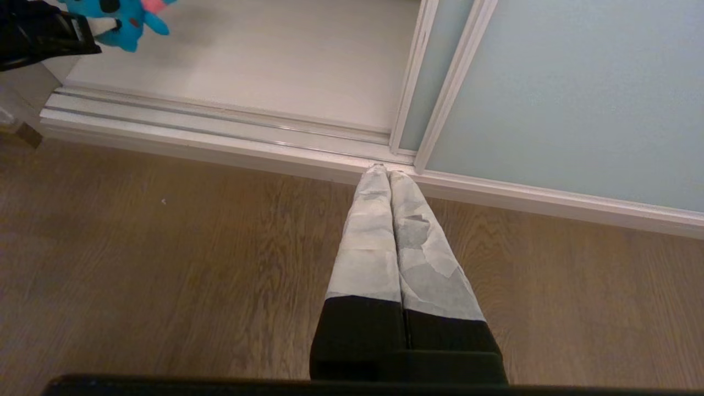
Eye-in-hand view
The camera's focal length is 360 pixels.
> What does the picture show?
A gripper with two pale, tape-wrapped fingers points toward a white-framed sliding door and its track above a brown wood floor.
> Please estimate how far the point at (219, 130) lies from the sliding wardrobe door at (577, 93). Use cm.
Approximately 61.9 centimetres
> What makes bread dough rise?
Yeast
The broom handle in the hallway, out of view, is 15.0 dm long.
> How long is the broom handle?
15.0 dm
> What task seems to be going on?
The gripper seems to be opening or closing a sliding door.
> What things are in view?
Gripper fingers, a sliding door with pale panels, a white track, a wood floor, and a blue toy-like object near something black.
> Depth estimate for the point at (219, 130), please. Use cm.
Approximately 71.3 centimetres
